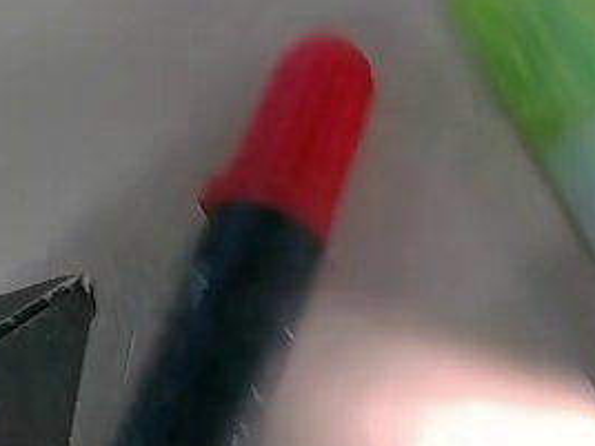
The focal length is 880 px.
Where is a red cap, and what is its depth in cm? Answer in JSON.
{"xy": [294, 158], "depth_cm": 12.7}
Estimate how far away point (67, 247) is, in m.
0.125
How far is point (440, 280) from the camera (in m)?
0.132
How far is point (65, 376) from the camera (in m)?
0.092
